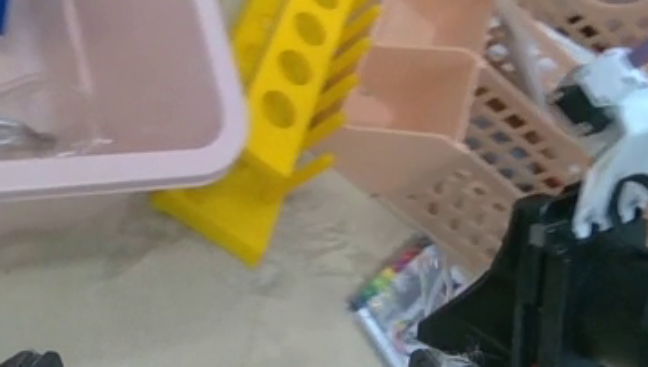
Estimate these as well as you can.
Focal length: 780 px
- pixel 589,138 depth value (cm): 35.8
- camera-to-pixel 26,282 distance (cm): 39.3
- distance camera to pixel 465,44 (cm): 58.3
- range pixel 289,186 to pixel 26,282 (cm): 16.4
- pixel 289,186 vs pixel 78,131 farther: pixel 289,186
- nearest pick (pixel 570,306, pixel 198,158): pixel 198,158
